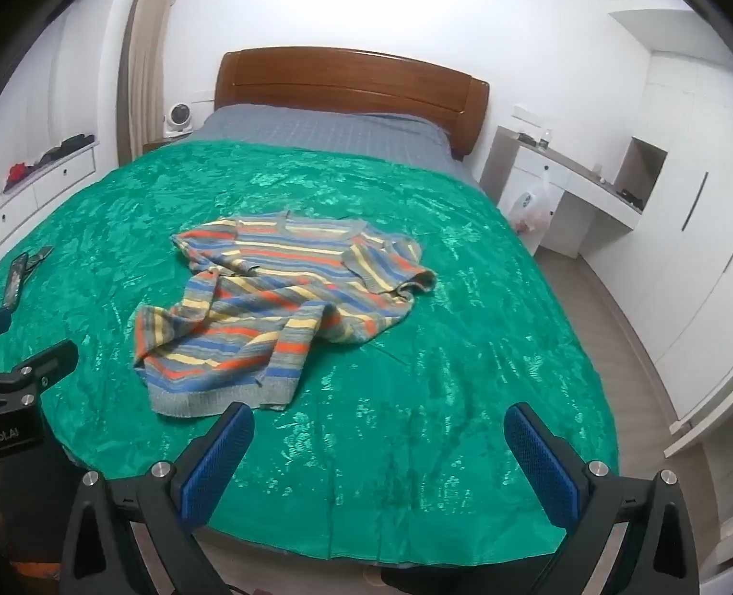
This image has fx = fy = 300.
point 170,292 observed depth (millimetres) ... 371
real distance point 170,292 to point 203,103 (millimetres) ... 2201
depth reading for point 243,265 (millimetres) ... 413
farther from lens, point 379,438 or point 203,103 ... point 203,103
